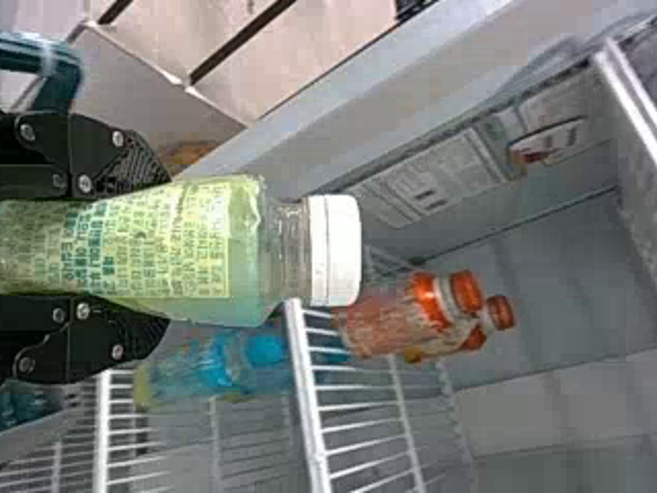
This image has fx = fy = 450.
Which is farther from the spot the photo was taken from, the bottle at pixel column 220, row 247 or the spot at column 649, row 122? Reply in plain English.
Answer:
The farther one is the spot at column 649, row 122.
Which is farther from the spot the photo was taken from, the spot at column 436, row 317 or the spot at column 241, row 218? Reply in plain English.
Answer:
The farther one is the spot at column 436, row 317.
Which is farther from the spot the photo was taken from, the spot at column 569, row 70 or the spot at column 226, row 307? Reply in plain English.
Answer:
The farther one is the spot at column 569, row 70.
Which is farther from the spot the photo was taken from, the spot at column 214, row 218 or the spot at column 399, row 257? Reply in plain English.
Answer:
The farther one is the spot at column 399, row 257.
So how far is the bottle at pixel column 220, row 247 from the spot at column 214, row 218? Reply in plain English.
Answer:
Just about 1.0 centimeters.
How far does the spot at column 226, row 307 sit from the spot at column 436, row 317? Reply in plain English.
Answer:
Estimated: 28.3 centimeters.
